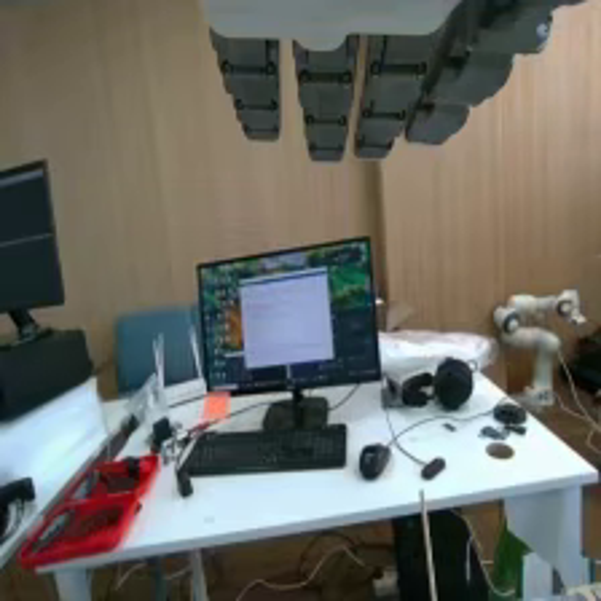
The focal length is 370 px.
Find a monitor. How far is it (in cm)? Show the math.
Position in the image: (296, 320)
Opposite edges: (201, 328), (373, 315)
Size in the image = √((373 - 201)² + (328 - 315)²) = 172 px
Physical size ≈ 53.6 cm
Distance = focal length · physical size / size in the image = 370 · 53.6 / 172 = 115.3 cm
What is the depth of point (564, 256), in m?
2.762
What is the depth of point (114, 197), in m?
2.681
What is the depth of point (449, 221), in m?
2.597
